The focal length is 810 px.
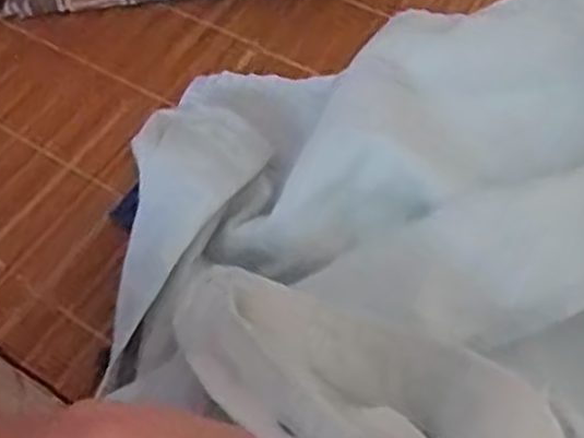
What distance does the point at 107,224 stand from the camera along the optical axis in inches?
16.36

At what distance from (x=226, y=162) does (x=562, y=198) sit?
0.154 m

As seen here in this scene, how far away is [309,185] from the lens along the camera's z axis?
365 millimetres

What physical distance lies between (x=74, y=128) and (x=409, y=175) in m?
0.195

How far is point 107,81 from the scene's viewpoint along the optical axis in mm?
473

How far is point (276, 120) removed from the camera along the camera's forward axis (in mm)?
417

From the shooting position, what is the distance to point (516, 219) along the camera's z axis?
0.366 meters

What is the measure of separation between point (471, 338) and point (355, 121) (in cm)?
11.4

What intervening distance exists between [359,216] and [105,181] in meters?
0.147

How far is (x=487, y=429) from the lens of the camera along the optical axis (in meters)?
0.292

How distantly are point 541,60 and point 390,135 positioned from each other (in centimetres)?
10.5

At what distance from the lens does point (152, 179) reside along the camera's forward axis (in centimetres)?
35.9

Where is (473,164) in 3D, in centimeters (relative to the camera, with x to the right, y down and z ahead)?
(8.6, -2.7, 38.2)

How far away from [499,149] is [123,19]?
0.249m

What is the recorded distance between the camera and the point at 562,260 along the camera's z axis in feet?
1.164

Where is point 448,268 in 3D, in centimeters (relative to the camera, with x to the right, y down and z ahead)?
(6.8, 2.0, 35.8)

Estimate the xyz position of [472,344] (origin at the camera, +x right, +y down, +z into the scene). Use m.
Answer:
(0.074, 0.050, 0.342)

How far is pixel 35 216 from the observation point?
1.367 feet
